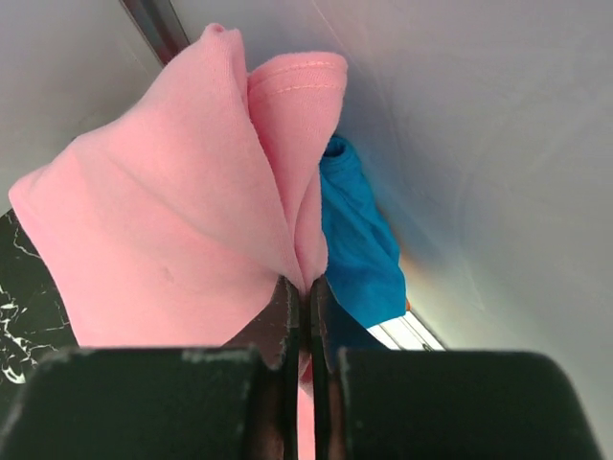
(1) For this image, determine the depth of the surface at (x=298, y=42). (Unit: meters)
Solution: 0.171
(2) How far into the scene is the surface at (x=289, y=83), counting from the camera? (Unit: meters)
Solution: 0.130
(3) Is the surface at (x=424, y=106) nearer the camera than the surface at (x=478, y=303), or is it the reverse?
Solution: surface at (x=424, y=106)
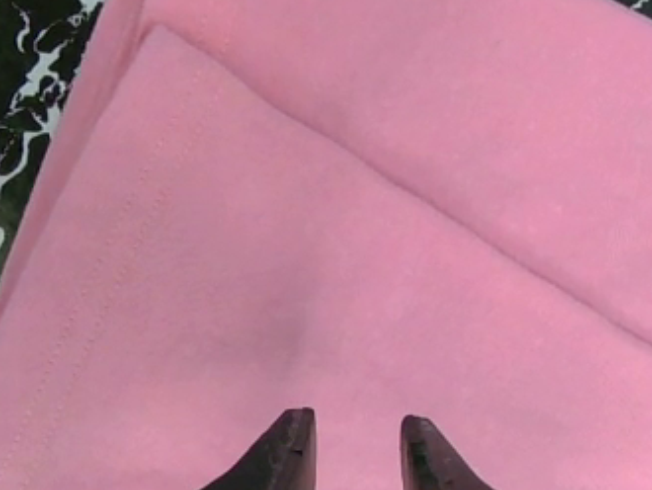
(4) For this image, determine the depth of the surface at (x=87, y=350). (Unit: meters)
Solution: 0.197
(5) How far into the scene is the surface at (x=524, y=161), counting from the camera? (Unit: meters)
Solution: 0.233
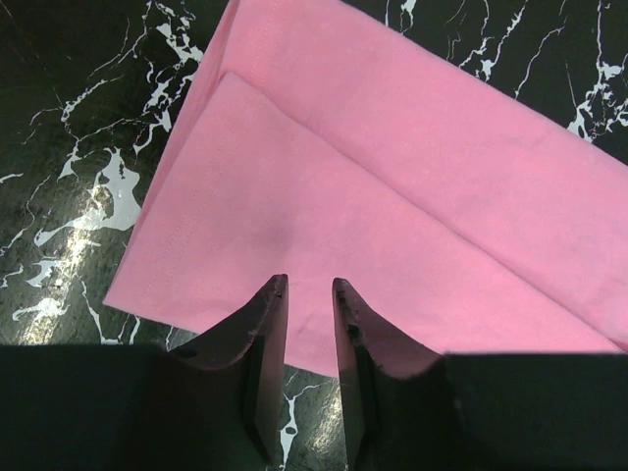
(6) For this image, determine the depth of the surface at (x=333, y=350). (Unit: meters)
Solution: 0.228
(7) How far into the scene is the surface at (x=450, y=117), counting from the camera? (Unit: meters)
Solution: 0.232
